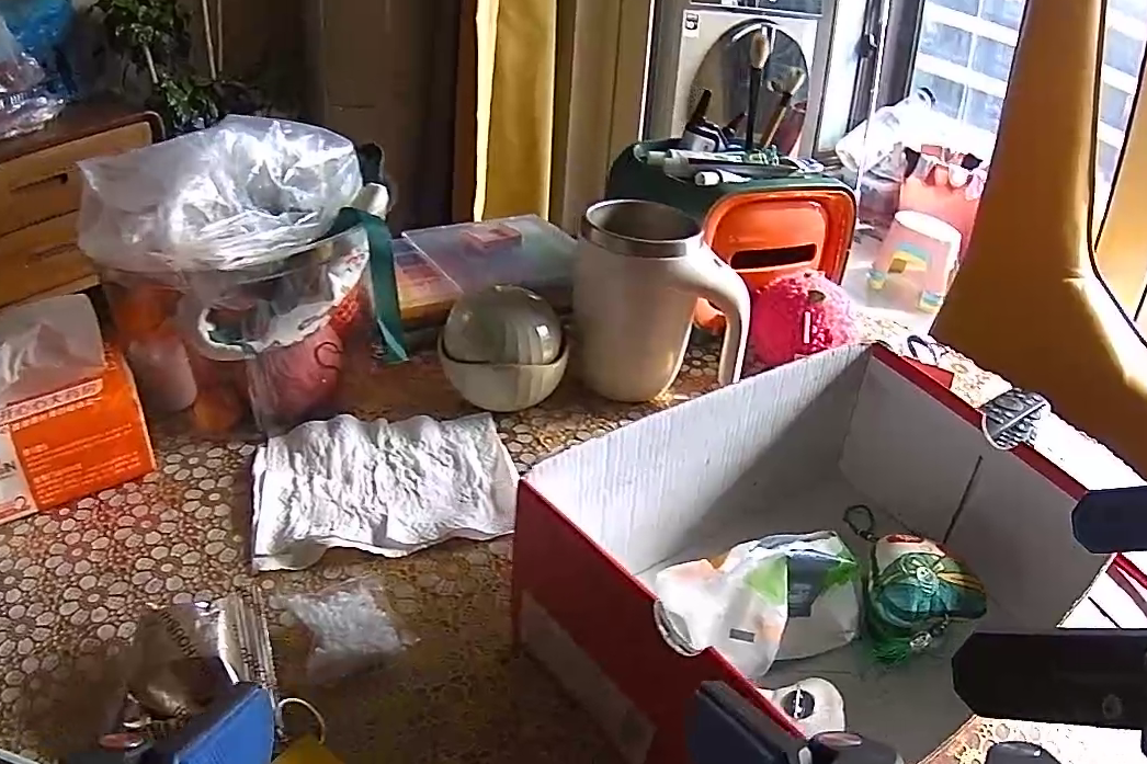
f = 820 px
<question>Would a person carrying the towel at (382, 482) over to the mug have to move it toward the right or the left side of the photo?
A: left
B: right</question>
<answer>B: right</answer>
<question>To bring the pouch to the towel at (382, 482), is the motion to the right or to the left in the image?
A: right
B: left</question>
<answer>B: left</answer>
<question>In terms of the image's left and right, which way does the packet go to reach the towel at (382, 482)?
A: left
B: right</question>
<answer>A: left</answer>
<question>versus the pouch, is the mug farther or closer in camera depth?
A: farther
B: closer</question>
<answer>A: farther</answer>
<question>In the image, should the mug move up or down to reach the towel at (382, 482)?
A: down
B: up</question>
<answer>A: down</answer>
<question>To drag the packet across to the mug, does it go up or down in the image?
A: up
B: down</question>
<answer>A: up</answer>
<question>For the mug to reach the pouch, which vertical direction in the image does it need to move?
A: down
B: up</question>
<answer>A: down</answer>
